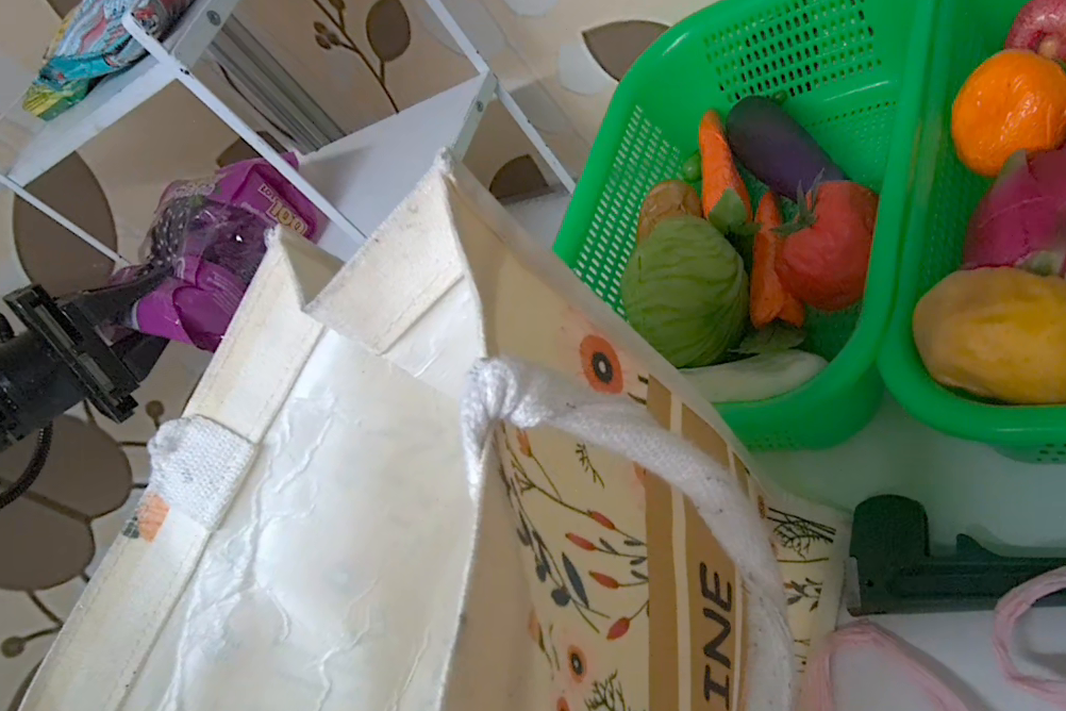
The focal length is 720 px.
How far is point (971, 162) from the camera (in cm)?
40.6
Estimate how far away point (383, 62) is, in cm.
74.7
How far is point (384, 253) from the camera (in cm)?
23.8
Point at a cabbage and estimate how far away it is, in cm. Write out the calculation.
Position in the image: (683, 296)
Edge pixels: (640, 245), (738, 338)
Apparent span = √((738 - 640)² + (338 - 245)²) = 135 px
Physical span ≈ 8.6 cm
Distance from the camera = focal length · physical span / apparent span = 720 · 8.6 / 135 = 45.9 cm
